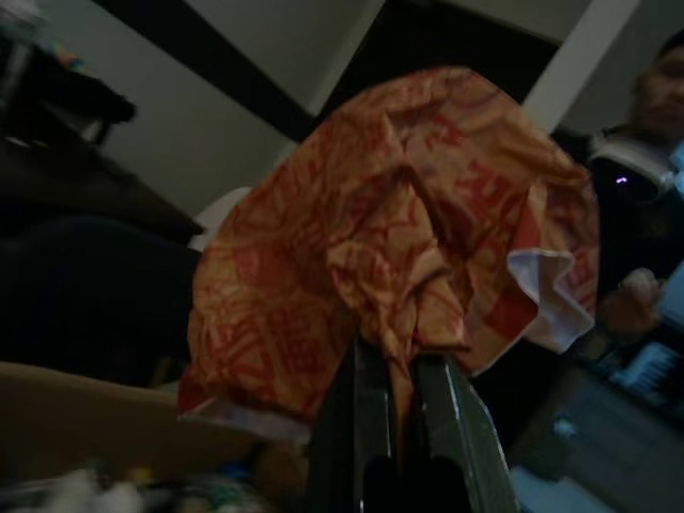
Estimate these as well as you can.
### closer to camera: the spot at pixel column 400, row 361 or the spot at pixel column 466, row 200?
the spot at pixel column 400, row 361

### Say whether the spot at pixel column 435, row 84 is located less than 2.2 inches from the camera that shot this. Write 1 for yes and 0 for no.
0

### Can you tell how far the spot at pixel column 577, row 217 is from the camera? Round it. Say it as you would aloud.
five inches

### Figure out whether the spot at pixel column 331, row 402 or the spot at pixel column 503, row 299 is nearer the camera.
the spot at pixel column 331, row 402

